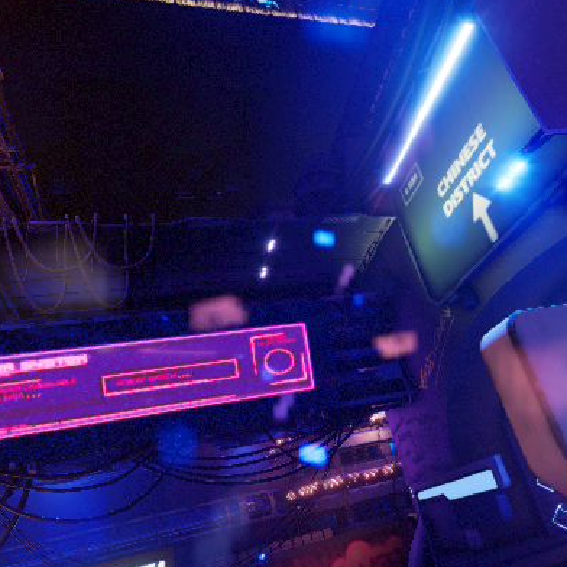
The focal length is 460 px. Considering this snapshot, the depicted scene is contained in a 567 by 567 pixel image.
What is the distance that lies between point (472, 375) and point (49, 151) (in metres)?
77.8

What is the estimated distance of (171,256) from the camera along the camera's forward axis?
15624mm

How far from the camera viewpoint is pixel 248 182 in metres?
80.4

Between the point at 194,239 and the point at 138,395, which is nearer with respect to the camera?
the point at 194,239

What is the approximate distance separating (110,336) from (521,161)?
13.6 meters

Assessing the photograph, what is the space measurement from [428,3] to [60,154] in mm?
75021

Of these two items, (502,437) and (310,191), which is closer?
(502,437)

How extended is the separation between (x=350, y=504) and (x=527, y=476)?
2349 cm

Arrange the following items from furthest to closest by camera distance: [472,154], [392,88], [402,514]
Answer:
1. [392,88]
2. [402,514]
3. [472,154]

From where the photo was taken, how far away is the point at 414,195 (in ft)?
57.3

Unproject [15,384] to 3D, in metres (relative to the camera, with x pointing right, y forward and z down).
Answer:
(-8.56, 15.37, 3.31)

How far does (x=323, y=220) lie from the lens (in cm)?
1546

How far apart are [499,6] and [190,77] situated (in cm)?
7348

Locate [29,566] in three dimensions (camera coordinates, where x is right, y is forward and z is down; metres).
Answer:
(-16.71, 30.25, 18.80)

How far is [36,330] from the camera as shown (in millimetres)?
15928

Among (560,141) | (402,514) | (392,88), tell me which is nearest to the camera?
(560,141)

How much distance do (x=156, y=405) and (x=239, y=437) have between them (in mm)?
3919

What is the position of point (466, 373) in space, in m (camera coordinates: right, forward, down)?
(7.04, 16.96, 3.49)

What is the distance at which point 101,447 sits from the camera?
608 inches

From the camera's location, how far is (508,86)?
500 inches

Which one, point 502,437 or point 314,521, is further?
point 314,521

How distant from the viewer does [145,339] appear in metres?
16.7

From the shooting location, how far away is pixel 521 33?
6652 mm
